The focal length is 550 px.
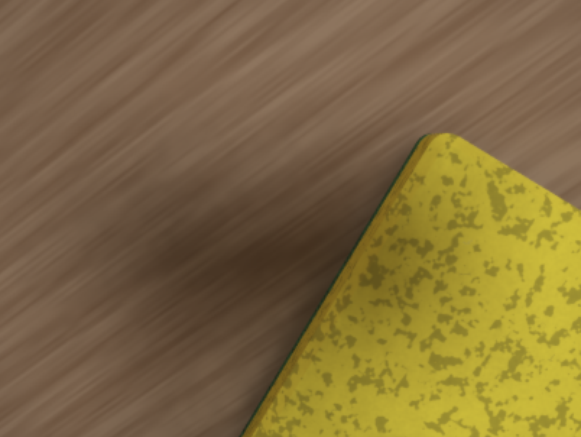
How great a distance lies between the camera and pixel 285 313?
0.400 feet

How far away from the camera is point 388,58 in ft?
0.365

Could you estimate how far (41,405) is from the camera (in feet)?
0.436

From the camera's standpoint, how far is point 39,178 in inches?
4.90

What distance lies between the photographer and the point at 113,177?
12.2 centimetres

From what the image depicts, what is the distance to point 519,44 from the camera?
0.352 feet

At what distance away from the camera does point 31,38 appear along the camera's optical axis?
120 mm

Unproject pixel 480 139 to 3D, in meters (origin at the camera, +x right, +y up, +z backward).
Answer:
(0.039, 0.016, -0.111)

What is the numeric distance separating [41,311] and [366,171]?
0.259 feet

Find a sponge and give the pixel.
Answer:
(474, 379)

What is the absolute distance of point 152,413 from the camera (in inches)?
5.11

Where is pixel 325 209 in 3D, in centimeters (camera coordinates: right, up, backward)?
(0.8, 0.2, -11.7)
